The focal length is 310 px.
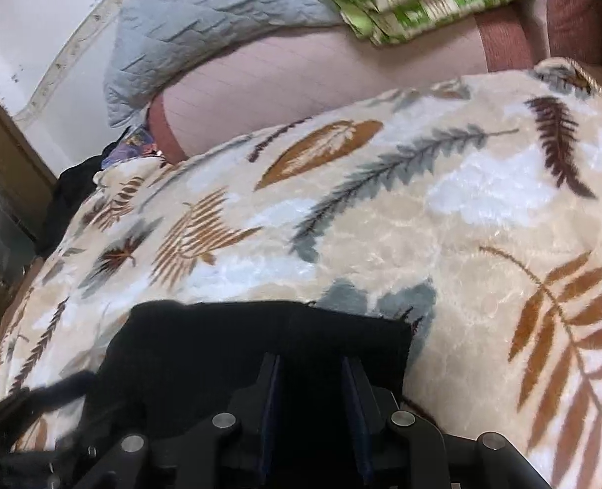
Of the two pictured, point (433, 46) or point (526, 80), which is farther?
point (433, 46)

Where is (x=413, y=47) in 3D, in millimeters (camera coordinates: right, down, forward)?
(171, -319, 389)

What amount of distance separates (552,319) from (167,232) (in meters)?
0.408

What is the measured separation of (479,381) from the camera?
0.120 metres

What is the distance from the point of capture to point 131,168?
0.646m

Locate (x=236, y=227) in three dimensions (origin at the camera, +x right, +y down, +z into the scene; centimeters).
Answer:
(-6.5, -1.8, 30.5)

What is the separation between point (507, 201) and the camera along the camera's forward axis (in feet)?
0.601

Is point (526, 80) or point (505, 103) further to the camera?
point (526, 80)

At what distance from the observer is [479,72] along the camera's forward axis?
1.246ft

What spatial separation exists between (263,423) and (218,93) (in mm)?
594

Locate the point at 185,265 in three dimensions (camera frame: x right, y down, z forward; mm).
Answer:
(-120, 19, 300)

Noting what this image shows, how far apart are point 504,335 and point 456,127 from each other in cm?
23.3

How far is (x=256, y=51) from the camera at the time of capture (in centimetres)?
47.6

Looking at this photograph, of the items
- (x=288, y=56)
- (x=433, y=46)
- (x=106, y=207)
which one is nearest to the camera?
(x=433, y=46)

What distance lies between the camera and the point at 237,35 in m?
0.457

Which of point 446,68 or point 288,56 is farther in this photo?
point 288,56

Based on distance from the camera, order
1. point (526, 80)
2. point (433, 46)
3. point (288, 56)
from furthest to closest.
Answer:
point (288, 56) → point (433, 46) → point (526, 80)

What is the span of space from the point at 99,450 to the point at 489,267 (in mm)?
231

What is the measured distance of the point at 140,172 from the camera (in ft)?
2.074

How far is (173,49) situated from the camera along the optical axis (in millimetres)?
480

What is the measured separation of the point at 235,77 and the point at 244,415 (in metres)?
0.576

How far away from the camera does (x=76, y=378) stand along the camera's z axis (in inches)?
6.51

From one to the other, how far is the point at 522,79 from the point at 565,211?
309mm
